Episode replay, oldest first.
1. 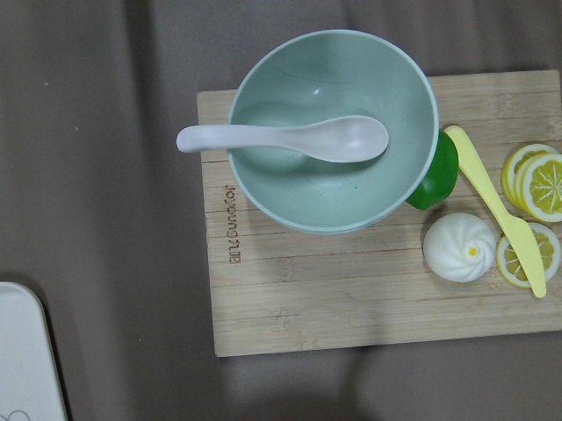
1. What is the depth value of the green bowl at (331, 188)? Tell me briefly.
Looks like 0.301 metres.
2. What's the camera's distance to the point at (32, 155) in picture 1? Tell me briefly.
Somewhere near 0.374 metres.
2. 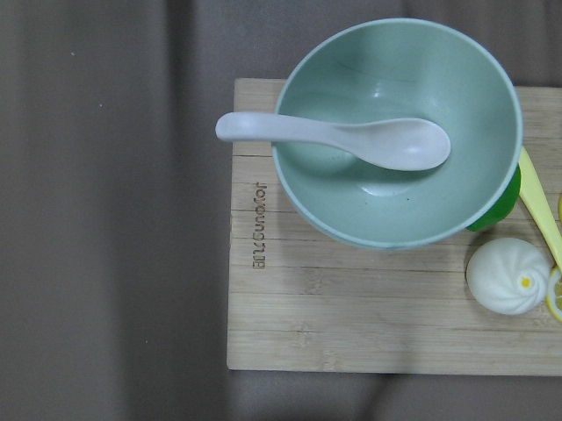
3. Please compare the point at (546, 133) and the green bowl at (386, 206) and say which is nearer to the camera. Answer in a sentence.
The green bowl at (386, 206) is the nearer one.
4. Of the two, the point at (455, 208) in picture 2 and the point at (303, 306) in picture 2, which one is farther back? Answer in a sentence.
The more distant is the point at (303, 306) in picture 2.
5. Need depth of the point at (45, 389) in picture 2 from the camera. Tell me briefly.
Close to 0.346 metres.
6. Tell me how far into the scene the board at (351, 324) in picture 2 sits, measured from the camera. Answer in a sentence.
The depth is 0.328 metres.
